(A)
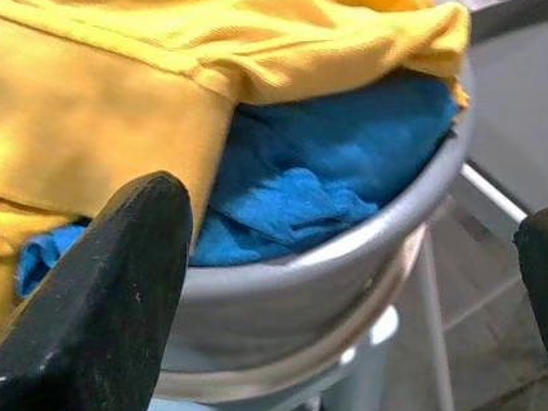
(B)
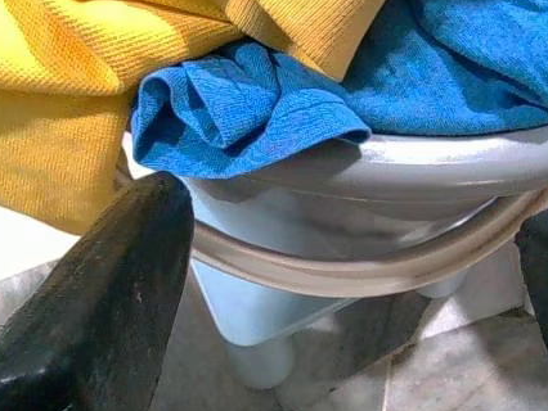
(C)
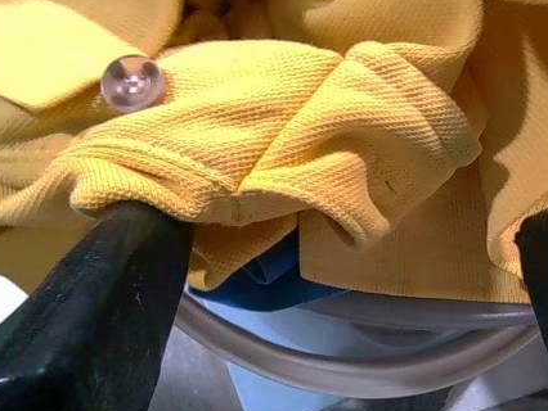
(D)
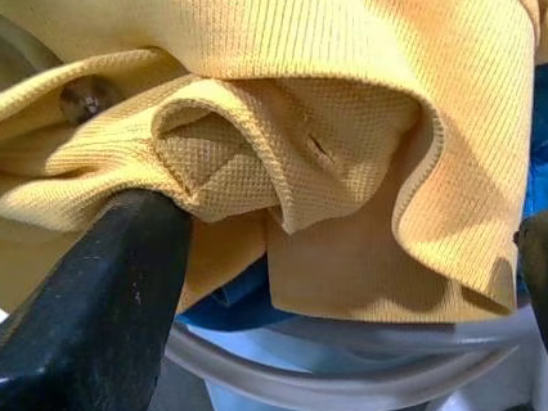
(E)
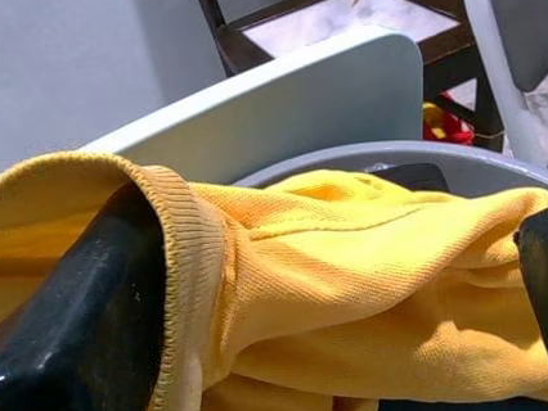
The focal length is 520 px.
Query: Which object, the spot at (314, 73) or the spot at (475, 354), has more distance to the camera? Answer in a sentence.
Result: From the camera's viewpoint, the farther of the spot at (314, 73) and the spot at (475, 354) is the spot at (314, 73).
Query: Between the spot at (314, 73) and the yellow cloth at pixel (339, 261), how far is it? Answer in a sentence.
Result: The distance separating the yellow cloth at pixel (339, 261) and the spot at (314, 73) is roughly 30.0 centimetres.
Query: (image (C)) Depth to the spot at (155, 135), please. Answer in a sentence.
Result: The distance from the camera to the spot at (155, 135) is 8.6 centimetres.
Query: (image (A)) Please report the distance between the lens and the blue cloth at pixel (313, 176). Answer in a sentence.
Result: From the lens, the blue cloth at pixel (313, 176) is about 23.4 centimetres away.
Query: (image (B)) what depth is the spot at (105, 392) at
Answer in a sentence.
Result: The camera sees the spot at (105, 392) at a depth of 6.6 centimetres.
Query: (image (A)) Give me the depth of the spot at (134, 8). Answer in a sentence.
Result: In camera coordinates, the spot at (134, 8) has a depth of 21.8 centimetres.
